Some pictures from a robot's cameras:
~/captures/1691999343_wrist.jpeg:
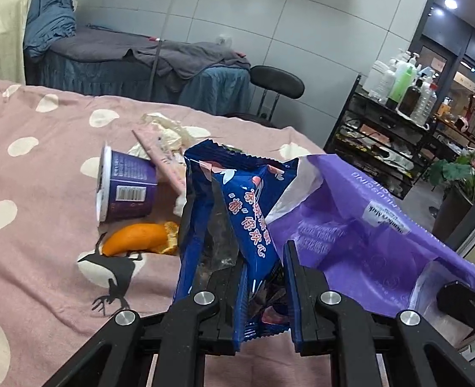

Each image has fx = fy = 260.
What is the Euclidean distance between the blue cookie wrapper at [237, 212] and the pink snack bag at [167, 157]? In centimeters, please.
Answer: 19.6
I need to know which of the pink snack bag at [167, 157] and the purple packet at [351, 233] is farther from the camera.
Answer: pink snack bag
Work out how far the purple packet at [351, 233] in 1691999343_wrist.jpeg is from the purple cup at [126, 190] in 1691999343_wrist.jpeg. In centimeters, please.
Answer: 20.9
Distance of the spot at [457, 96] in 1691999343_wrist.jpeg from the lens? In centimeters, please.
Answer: 293.2
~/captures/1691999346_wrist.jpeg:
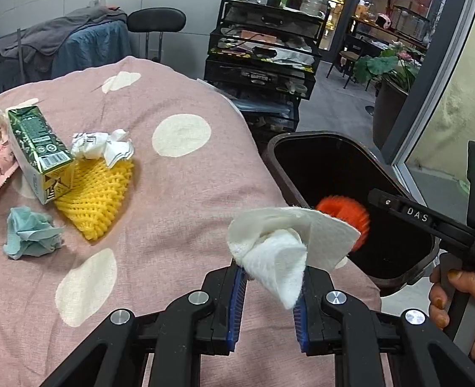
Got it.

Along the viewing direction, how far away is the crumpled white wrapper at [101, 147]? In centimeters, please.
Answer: 24.4
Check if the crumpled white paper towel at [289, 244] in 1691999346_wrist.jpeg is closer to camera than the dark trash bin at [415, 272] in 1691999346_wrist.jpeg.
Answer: yes
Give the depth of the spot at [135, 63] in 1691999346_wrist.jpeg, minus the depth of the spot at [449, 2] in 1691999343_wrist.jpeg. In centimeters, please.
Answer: -169.2
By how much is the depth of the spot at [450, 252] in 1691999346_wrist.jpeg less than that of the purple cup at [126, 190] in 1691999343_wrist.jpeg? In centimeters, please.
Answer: 8.9
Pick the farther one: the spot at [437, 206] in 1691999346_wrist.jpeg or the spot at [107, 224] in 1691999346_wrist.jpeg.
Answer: spot at [437, 206] in 1691999346_wrist.jpeg
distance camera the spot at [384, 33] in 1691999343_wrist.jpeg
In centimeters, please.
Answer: 101.0
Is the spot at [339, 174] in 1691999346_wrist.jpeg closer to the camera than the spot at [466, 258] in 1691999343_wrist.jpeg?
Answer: yes
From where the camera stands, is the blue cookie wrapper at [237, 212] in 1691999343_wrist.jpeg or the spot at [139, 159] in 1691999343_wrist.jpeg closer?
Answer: blue cookie wrapper at [237, 212] in 1691999343_wrist.jpeg
